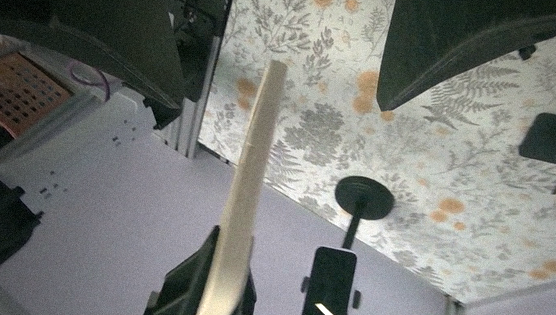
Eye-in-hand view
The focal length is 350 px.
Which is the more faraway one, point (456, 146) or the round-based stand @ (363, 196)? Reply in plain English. The round-based stand @ (363, 196) is the more distant one.
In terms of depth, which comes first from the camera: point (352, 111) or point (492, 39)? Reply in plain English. Point (492, 39) is the nearer one.
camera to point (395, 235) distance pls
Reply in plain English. Its depth is about 726 mm.
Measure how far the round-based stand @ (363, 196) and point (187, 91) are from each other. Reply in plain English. Roughly 390 mm in a straight line.
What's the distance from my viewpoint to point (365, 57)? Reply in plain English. Around 470 mm.
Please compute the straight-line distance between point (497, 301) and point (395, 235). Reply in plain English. Best guess: 260 mm.
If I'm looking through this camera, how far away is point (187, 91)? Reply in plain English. Roughly 663 mm from the viewpoint.
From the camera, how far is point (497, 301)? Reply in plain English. Maybe 738 mm.
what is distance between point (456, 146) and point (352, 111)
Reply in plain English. Roughly 159 mm.
